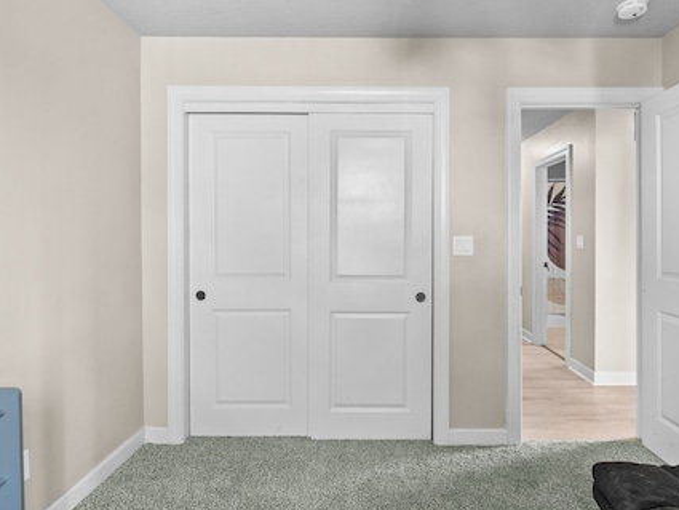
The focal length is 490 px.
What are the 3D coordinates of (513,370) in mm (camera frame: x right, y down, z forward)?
(1041, 683, 2883)

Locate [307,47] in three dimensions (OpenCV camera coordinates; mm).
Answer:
(-184, -1241, 2933)

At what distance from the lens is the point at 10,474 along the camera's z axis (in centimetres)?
165

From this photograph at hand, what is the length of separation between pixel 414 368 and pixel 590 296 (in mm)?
2160

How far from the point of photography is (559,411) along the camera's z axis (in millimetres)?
3435

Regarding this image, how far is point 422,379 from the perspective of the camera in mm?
3007

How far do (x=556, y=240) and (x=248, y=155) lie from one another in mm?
4571

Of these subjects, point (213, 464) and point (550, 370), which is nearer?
point (213, 464)

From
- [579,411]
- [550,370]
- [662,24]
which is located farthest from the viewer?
[550,370]

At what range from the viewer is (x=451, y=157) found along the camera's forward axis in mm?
2889

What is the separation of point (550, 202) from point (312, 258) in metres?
4.44

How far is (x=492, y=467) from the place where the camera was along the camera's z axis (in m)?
2.60

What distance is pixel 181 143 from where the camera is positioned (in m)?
3.04

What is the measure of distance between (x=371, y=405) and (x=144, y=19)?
101 inches

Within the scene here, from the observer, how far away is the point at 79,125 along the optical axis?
2434mm

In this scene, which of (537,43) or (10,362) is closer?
(10,362)

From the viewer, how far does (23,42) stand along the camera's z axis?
2.06m

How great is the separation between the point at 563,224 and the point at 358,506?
478 centimetres

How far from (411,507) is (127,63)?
2.75 m

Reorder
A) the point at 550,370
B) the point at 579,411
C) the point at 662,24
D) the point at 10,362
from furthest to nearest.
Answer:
the point at 550,370
the point at 579,411
the point at 662,24
the point at 10,362

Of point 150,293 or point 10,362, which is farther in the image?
point 150,293

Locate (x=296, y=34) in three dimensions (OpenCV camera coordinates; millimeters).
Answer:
(-245, -1289, 2874)

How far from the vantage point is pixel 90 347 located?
255cm
